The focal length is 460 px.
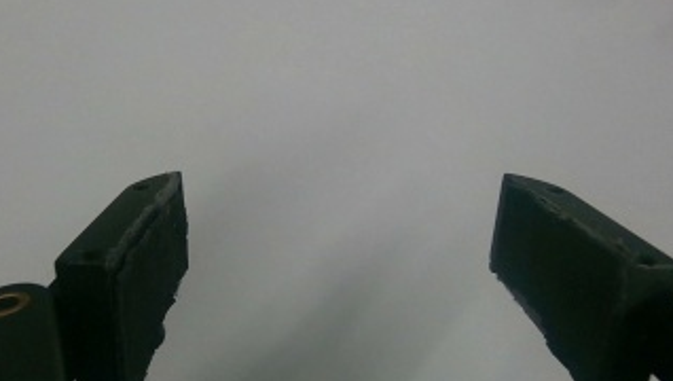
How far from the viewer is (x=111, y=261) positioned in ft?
0.214

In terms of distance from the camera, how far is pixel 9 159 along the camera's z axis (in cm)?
18.0

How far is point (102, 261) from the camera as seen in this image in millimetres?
65

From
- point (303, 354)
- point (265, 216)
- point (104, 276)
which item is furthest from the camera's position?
point (265, 216)

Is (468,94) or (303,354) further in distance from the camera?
(468,94)

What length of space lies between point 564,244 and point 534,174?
142 millimetres

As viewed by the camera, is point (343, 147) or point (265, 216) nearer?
point (265, 216)

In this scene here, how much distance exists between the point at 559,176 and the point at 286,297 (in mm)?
136

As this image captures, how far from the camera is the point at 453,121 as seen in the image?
22.4 cm

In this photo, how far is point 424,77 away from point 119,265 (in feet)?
0.655

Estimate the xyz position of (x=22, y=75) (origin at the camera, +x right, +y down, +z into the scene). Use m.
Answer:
(-0.149, -0.055, 0.203)

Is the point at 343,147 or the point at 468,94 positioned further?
the point at 468,94

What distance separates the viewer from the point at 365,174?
201 mm

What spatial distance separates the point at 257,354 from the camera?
0.515ft

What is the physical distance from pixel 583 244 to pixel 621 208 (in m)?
0.157

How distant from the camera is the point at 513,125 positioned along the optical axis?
22.9 centimetres

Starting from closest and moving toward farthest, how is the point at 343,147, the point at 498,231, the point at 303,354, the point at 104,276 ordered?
the point at 104,276
the point at 498,231
the point at 303,354
the point at 343,147

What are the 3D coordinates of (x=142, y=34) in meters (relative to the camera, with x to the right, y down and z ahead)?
(-0.100, -0.081, 0.226)

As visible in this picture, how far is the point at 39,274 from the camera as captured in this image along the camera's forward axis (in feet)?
0.519

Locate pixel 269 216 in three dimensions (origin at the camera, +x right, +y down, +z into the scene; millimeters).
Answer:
(-27, 11, 184)

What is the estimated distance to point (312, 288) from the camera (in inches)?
6.76

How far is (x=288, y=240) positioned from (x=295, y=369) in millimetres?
48
